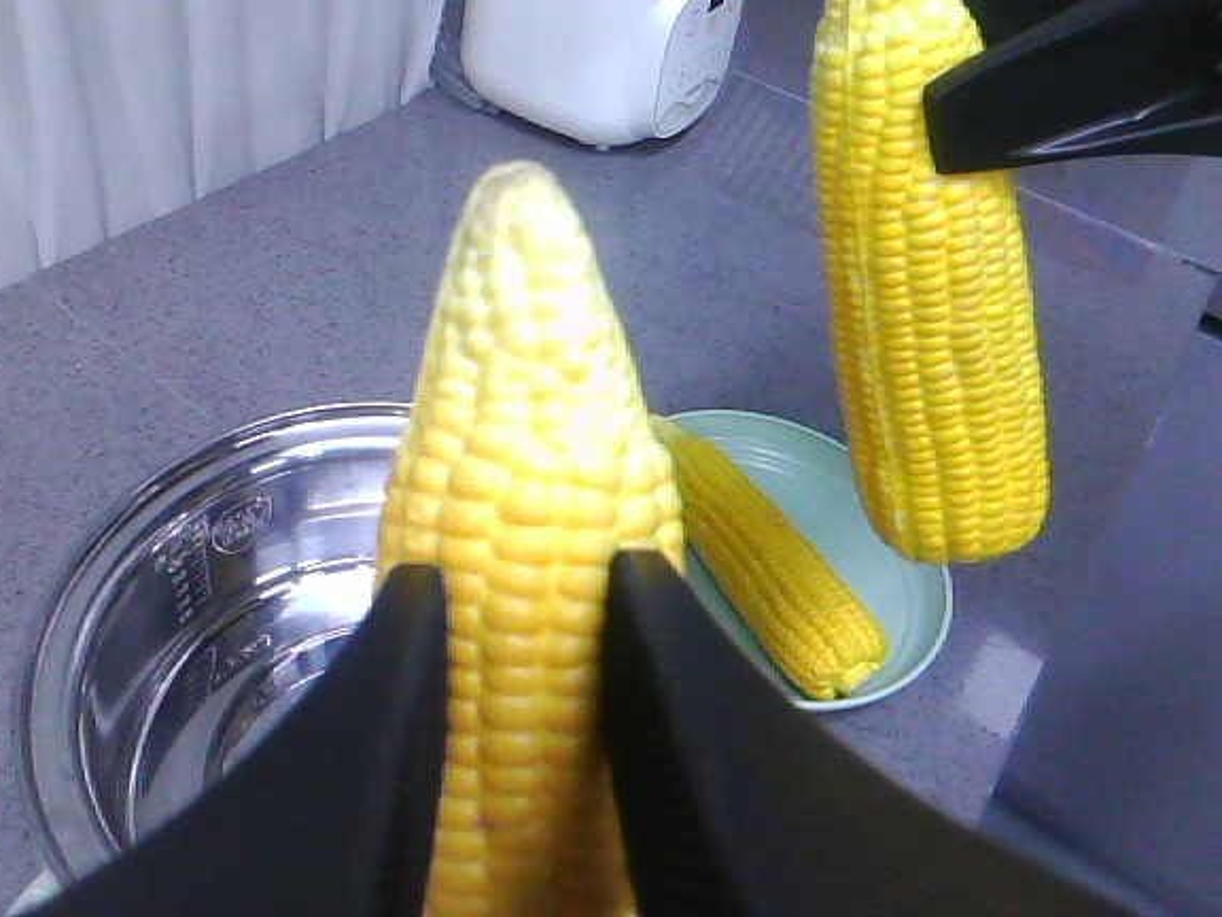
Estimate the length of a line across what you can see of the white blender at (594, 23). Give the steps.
True span ≈ 23.1 cm
Endpoints: (465, 23), (737, 23)
Span in the image = 737 - 465 = 272 px
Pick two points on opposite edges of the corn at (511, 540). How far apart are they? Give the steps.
True span ≈ 3.4 cm
Endpoints: (380, 540), (682, 540)
Span in the image = 682 - 380 = 302 px
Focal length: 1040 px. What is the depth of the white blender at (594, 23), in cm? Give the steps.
Distance = focal length · true span / span in the image = 1040 · 23.1 / 272 = 88.3 cm
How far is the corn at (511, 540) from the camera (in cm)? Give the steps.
Distance = focal length · true span / span in the image = 1040 · 3.4 / 302 = 11.7 cm
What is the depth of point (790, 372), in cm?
71.9
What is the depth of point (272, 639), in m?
0.438
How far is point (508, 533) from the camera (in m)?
0.110
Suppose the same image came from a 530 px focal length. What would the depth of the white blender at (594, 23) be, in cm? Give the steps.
Distance = focal length · true span / span in the image = 530 · 23.1 / 272 = 45.0 cm
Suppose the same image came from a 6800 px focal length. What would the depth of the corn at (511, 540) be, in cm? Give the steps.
Distance = focal length · true span / span in the image = 6800 · 3.4 / 302 = 76.6 cm
